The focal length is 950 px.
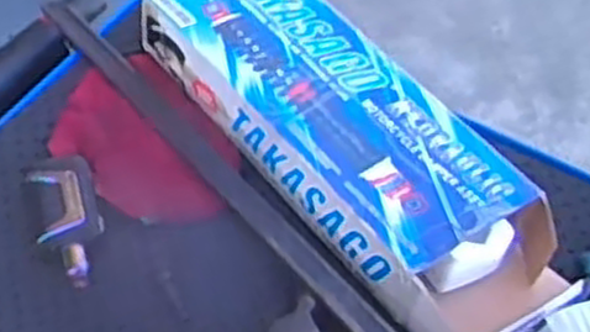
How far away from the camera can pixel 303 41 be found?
0.845m

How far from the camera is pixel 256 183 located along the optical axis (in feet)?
2.691

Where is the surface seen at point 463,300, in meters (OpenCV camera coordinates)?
(0.135, 0.109, 0.777)

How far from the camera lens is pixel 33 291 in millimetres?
741

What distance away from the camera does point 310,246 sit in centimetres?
75.7

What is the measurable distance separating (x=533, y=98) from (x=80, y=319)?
1654mm

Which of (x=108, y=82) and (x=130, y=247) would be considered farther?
(x=108, y=82)

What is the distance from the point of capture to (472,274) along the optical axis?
0.770 meters

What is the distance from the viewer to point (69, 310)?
73.6cm

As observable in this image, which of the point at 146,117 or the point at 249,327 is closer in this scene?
the point at 249,327

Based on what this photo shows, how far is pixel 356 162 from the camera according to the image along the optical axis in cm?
76.9

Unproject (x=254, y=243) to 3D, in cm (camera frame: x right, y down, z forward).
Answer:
(-3.3, 6.3, 76.7)

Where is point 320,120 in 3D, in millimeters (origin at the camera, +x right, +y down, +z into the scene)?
(20, -37, 794)

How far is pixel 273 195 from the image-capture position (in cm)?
80.6

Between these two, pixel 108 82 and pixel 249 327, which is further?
pixel 108 82

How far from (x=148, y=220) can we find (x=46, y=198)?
88mm

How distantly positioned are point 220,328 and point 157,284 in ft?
0.212

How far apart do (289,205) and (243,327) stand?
0.121m

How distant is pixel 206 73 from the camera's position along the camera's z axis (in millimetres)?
827

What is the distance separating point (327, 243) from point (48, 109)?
282 millimetres

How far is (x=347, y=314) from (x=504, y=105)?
63.38 inches
